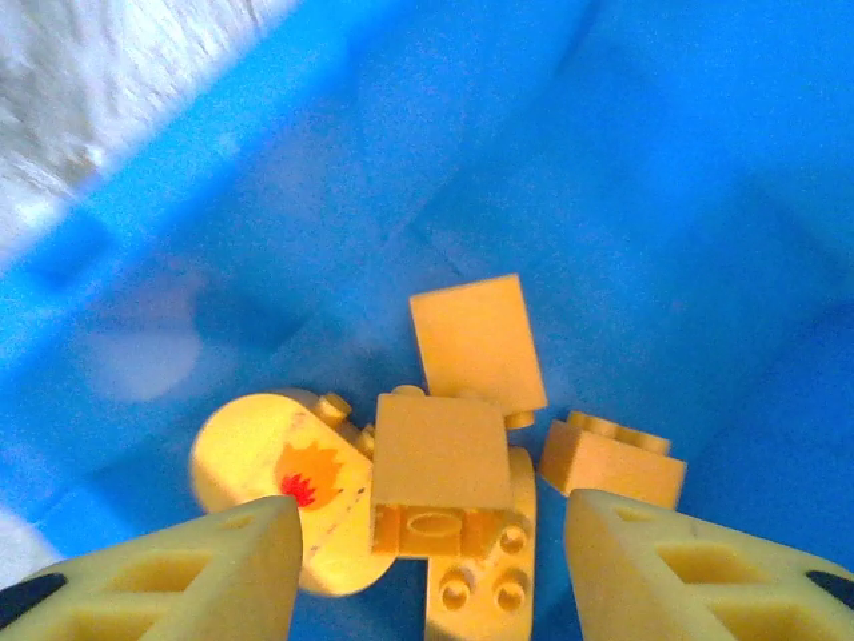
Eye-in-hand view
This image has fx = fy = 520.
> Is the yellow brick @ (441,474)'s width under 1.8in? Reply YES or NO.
YES.
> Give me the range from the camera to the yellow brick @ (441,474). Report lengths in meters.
0.118m.
